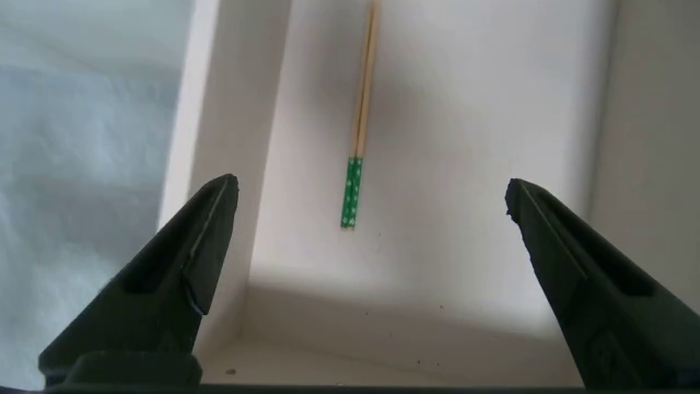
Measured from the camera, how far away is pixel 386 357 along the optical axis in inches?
14.02

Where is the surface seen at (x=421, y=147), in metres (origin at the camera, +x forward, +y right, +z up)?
(0.349, 0.072, 0.047)

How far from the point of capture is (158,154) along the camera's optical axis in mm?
754

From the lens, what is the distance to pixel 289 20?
34.8cm

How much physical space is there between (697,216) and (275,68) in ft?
1.088

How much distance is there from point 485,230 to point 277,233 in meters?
0.205

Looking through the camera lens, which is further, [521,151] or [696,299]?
[521,151]

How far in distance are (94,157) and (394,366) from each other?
0.781 metres

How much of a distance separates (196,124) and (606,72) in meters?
0.352

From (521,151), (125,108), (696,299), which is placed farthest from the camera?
(125,108)

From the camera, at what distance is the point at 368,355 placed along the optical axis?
0.358 metres

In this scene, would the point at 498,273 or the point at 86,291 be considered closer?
the point at 498,273

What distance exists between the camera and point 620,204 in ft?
0.914

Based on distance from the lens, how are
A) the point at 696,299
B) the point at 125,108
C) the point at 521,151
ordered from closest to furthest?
the point at 696,299 < the point at 521,151 < the point at 125,108

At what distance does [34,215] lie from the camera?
814 mm

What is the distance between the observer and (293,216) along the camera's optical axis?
14.31 inches

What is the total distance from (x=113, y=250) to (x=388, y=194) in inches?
28.02

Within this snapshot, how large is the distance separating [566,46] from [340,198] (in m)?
0.260

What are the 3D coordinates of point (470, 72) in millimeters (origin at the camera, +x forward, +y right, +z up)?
(347, 119, 119)

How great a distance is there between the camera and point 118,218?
30.54 inches

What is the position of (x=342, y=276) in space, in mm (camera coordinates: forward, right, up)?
(361, -5, -82)

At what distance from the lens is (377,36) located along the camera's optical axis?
35.4 centimetres
